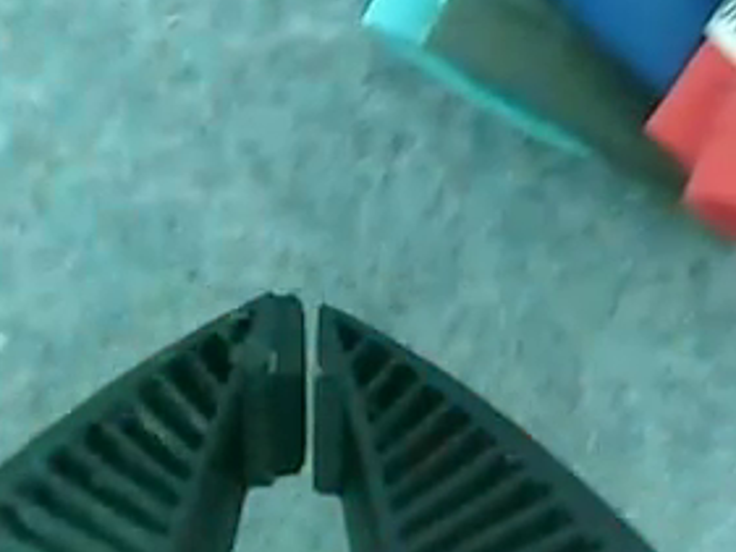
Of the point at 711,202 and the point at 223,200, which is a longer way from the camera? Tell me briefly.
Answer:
The point at 223,200 is the more distant one.
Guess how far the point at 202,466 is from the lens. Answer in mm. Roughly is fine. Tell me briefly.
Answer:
Its depth is about 108 mm.
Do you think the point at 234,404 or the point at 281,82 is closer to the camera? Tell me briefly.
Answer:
The point at 234,404 is in front.
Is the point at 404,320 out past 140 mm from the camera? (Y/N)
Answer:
Y
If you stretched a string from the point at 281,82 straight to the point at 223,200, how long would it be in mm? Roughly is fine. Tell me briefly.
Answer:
25 mm or so.
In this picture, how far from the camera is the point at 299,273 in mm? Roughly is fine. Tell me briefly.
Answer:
Roughly 229 mm from the viewpoint.
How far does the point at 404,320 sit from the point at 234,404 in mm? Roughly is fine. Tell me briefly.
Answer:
approx 118 mm
